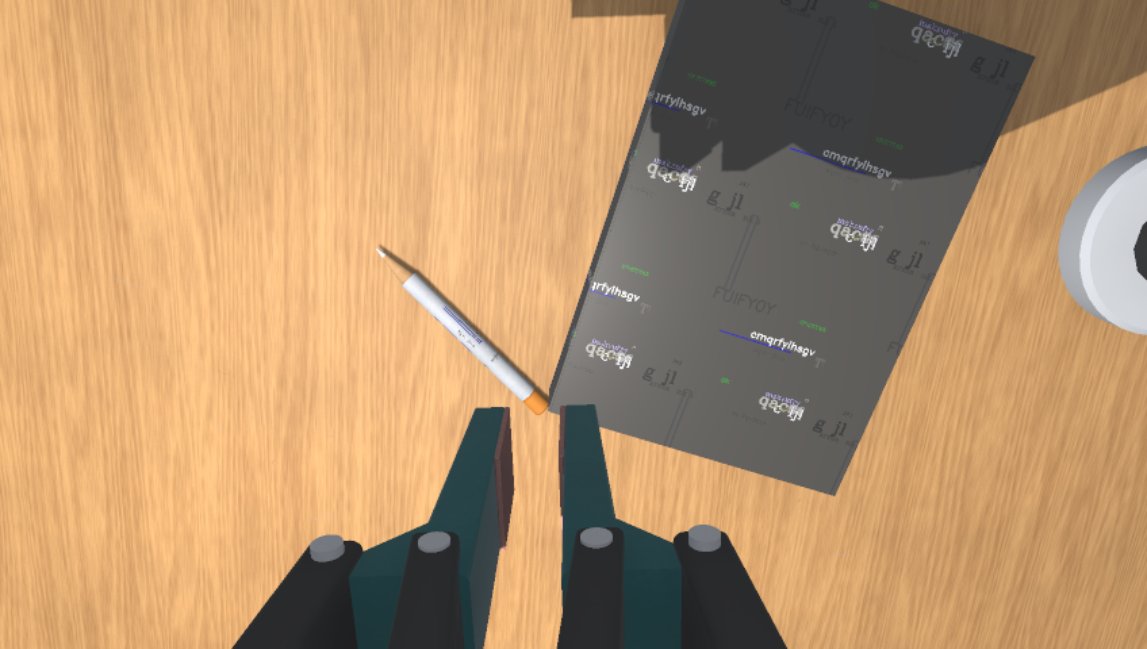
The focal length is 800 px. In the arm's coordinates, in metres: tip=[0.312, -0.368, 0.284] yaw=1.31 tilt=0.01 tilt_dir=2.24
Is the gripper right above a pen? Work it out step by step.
Pen: pixel (467, 335)
Going straight down, the gripper lands at: (554, 246)
Offset right in the picture ~ -0.045 m
Offset up in the picture ~ -0.042 m
Picture right, in the arm's axes = (cos(yaw), sin(yaw)) = (cos(1.31), sin(1.31)) = (0.258, 0.966)
Picture up, in the arm's axes = (-sin(yaw), cos(yaw)) = (-0.966, 0.258)
Move = offset right * picture right + offset up * picture up = -0.045 * (0.258, 0.966) + (-0.042) * (-0.966, 0.258) = (0.029, -0.054) m
New position = tip + move = (0.312, -0.368) + (0.029, -0.054) = (0.341, -0.422) m
Length of the move = sqrt(0.029**2 + (-0.054)**2) = 0.061 m
Lined up (within 0.02 m)? 0.061 >= 0.02, so no
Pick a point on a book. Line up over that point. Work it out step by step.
Book: pixel (781, 227)
Going straight down, the gripper lands at: (554, 246)
Offset right in the picture ~ 0.102 m
Offset up in the picture ~ 0.011 m
Picture right, in the arm's axes = (cos(yaw), sin(yaw)) = (cos(1.31), sin(1.31)) = (0.258, 0.966)
Picture up, in the arm's axes = (-sin(yaw), cos(yaw)) = (-0.966, 0.258)
Move = offset right * picture right + offset up * picture up = 0.102 * (0.258, 0.966) + 0.011 * (-0.966, 0.258) = (0.016, 0.101) m
New position = tip + move = (0.312, -0.368) + (0.016, 0.101) = (0.328, -0.267) m
Length of the move = sqrt(0.016**2 + 0.101**2) = 0.102 m
Lined up before the move (within 0.02 m)? 0.102 >= 0.02, so no
